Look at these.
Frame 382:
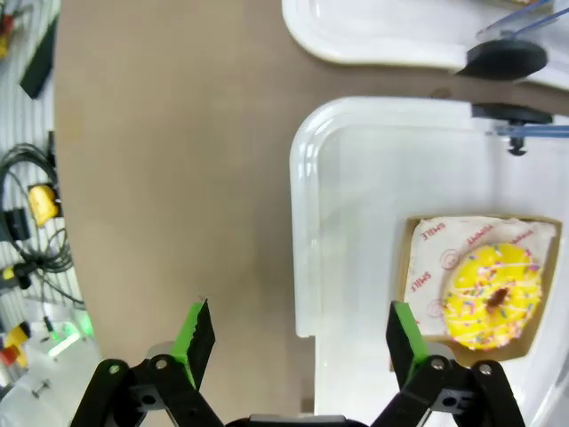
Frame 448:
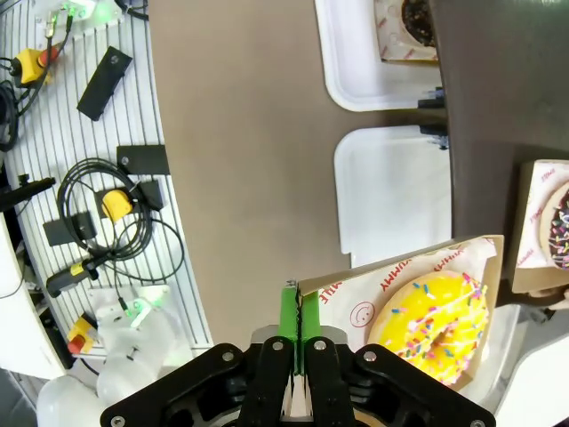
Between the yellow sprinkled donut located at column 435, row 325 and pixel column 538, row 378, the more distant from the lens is pixel column 538, row 378.
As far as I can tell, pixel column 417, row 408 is 7.8 cm from the camera.
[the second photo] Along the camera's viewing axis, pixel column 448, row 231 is 49.3 cm out.
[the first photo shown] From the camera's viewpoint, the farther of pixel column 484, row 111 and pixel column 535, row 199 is pixel column 535, row 199.
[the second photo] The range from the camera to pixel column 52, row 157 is 59.2 cm.
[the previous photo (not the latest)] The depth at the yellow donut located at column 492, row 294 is 21.4 cm.
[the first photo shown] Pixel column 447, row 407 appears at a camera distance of 8.4 cm.
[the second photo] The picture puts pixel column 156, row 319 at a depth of 67.6 cm.
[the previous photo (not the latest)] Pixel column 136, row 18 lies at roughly 22.6 cm from the camera.
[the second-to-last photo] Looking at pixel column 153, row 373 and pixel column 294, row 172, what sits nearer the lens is pixel column 153, row 373.
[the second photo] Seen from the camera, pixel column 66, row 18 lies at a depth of 44.6 cm.
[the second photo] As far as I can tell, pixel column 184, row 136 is 45.0 cm from the camera.
